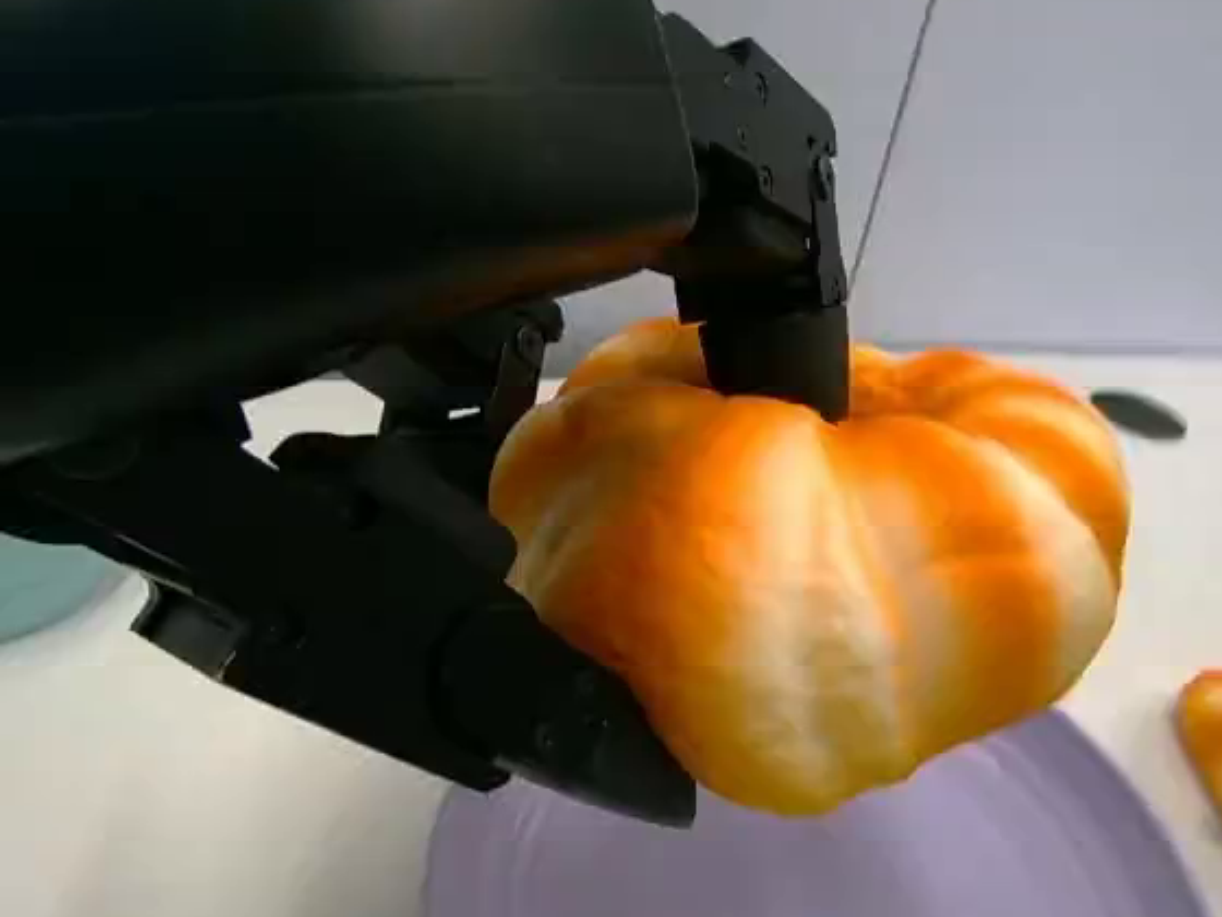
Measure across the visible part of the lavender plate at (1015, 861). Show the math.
True size ≈ 20.1 cm
Edges: (433, 847), (1168, 847)
Size in pixels = 1168 − 433 = 735 px
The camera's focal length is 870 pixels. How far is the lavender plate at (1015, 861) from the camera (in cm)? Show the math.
Depth = focal length × true size ÷ size in pixels = 870 × 20.1 ÷ 735 = 23.8 cm
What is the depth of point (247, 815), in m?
0.24
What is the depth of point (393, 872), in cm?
23.0
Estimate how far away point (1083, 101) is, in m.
0.50
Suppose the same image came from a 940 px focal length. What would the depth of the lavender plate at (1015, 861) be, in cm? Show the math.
Depth = focal length × true size ÷ size in pixels = 940 × 20.1 ÷ 735 = 25.7 cm
